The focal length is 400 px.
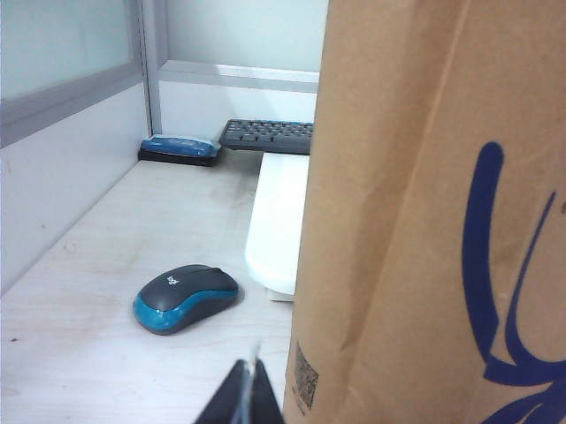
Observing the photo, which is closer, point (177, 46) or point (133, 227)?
point (133, 227)

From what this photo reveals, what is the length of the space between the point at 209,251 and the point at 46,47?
277 mm

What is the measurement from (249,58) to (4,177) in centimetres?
46.8

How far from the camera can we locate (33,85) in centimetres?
40.8

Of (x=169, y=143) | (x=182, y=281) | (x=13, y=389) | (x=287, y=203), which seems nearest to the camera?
(x=13, y=389)

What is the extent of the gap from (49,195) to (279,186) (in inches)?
10.20

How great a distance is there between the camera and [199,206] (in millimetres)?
562

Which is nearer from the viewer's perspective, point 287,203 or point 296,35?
point 287,203

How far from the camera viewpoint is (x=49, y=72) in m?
0.43

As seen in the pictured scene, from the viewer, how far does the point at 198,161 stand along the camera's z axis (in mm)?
700

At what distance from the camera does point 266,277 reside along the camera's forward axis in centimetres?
34.5

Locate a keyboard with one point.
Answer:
[267, 136]

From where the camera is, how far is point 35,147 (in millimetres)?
416

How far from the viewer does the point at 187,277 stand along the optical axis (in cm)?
36.0

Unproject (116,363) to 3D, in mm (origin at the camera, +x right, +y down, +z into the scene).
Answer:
(-135, 117, 313)

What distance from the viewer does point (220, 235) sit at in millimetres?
497

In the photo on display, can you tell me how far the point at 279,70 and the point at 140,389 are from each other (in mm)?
587

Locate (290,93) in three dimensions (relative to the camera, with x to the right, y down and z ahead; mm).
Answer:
(0, -215, 720)
